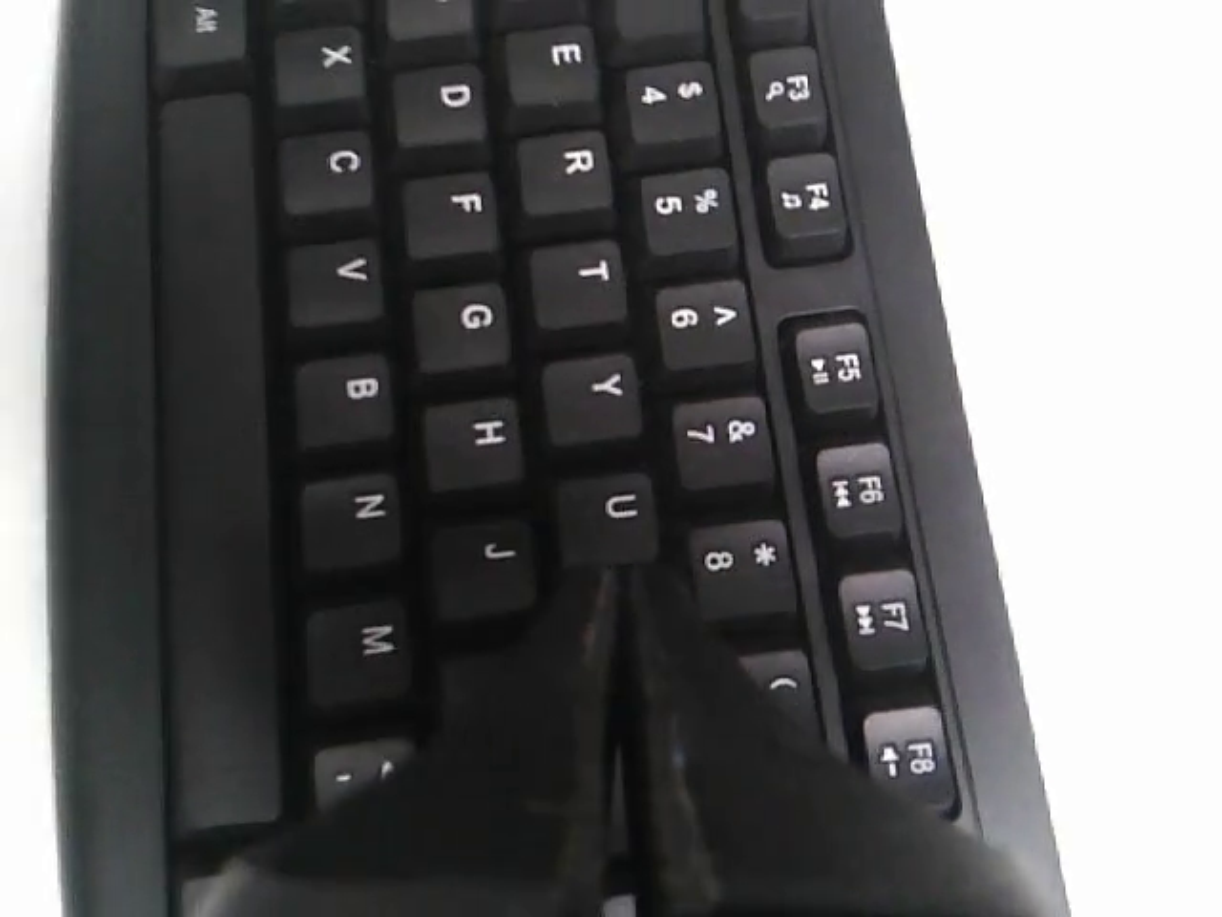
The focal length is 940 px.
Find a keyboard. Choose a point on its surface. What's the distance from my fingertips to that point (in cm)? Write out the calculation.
Where the fingertips would meet: at (621, 686), depth ≈ 12.0 cm
Keyboard: at (461, 300), depth ≈ 14.8 cm
Forward = object depth - fingertip depth = 14.8 - 12.0 = 2.8 cm
Right of the fingertips ≈ -2.5 cm
Down from the fingertips ≈ -5.3 cm
Straight-line distance = √(forward² + right² + down²) = √(2.8² + (-2.5)² + (-5.3)²) = 6.5 cm
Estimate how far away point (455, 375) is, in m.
0.146
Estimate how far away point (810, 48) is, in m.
0.158
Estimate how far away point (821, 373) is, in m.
0.144
